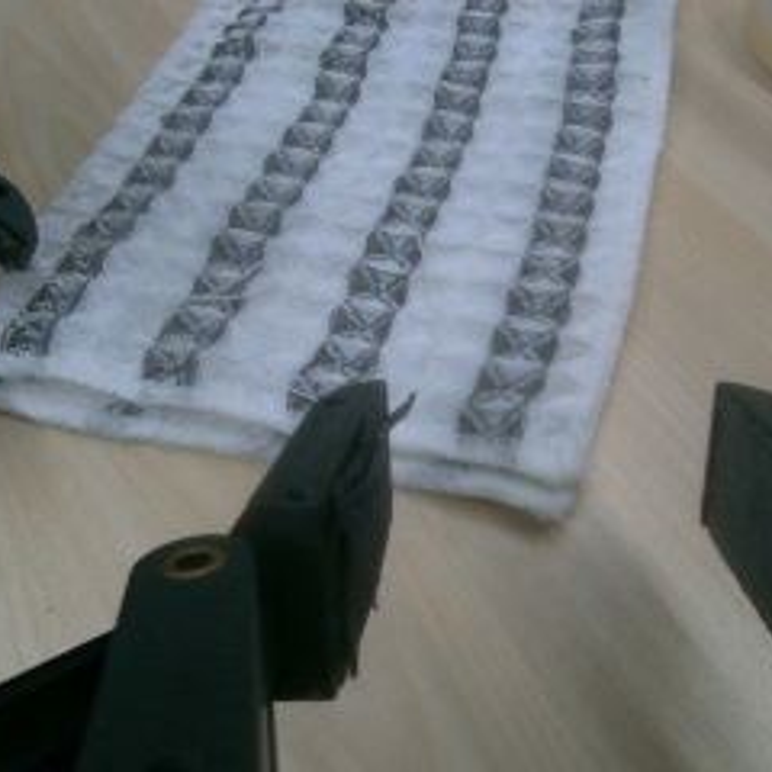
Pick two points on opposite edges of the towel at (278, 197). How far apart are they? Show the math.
True size ≈ 14.1 cm
Edges: (85, 161), (635, 264)
Apparent size = √((635 − 85)² + (264 − 161)²) = 560 px
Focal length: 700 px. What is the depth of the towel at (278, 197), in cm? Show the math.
Distance from the camera = focal length × true size ÷ apparent size = 700 × 14.1 ÷ 560 = 17.6 cm
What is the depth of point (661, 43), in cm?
19.3
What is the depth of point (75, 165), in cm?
18.4
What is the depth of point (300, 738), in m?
0.119
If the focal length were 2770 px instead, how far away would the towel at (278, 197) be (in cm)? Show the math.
Distance from the camera = focal length × true size ÷ apparent size = 2770 × 14.1 ÷ 560 = 69.7 cm
